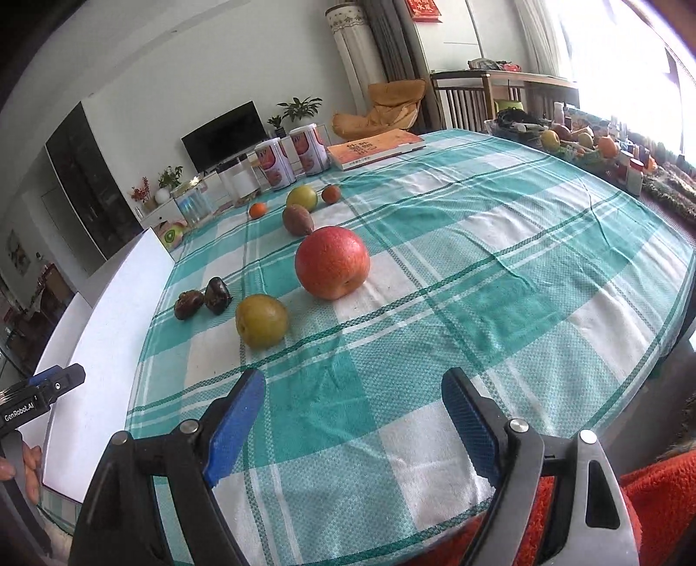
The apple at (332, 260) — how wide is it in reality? 66 millimeters
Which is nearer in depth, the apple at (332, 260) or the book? the apple
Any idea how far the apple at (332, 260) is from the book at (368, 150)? 445 millimeters
